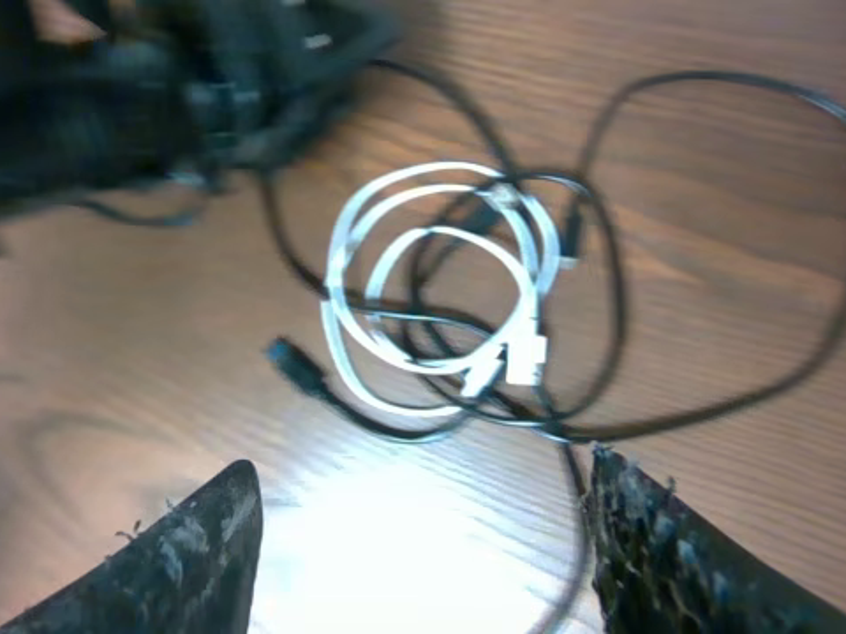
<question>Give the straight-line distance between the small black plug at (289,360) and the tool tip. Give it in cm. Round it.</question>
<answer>25</answer>
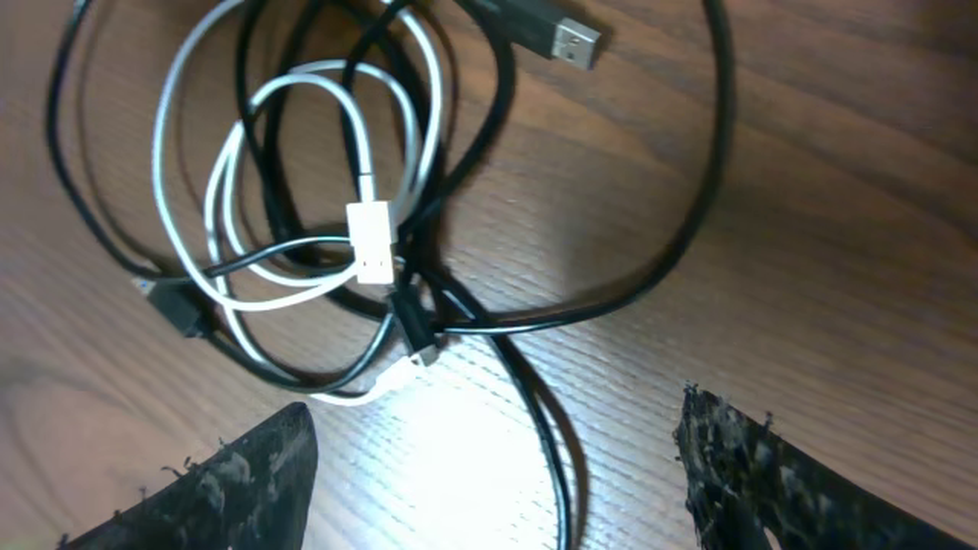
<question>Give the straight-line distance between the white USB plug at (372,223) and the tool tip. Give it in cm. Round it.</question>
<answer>9</answer>
